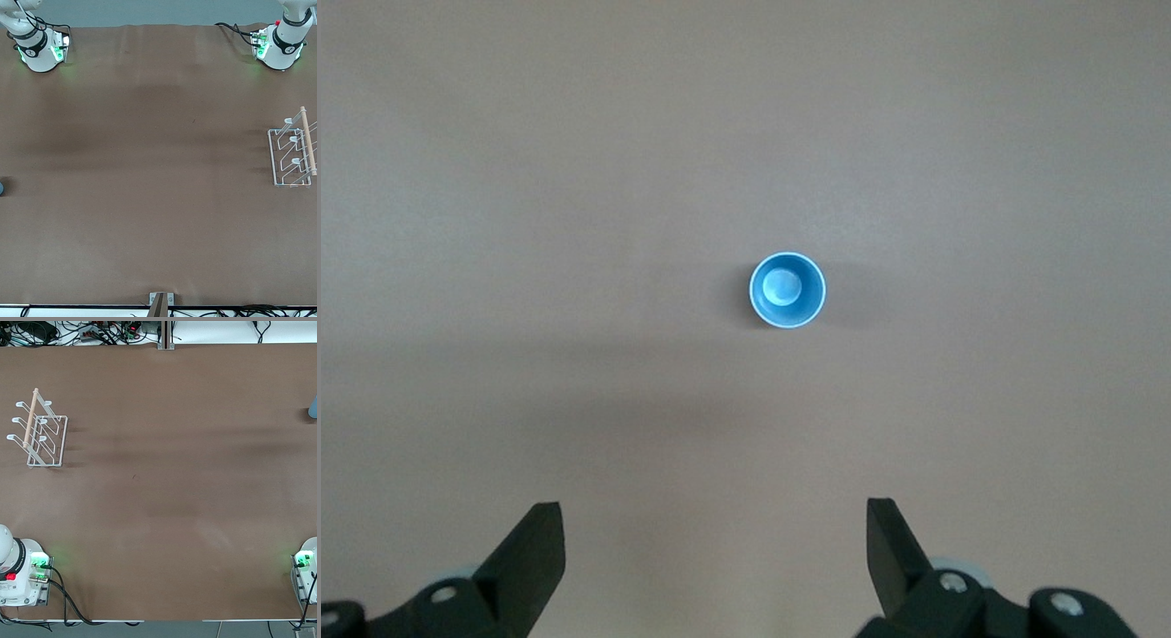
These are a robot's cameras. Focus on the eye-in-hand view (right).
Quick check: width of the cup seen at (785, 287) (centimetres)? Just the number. 9.0
